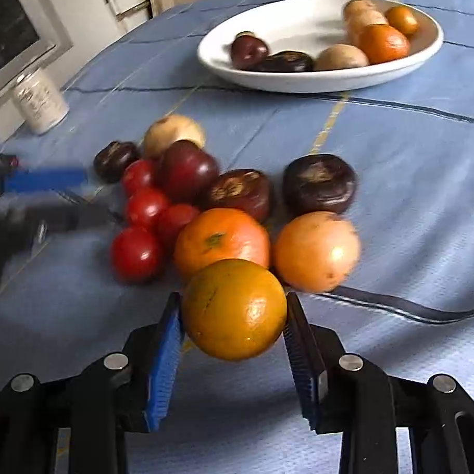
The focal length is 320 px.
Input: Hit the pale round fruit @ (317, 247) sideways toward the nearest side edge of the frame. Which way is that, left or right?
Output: Right.
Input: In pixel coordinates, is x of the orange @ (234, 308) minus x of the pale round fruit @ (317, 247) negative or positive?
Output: Negative.
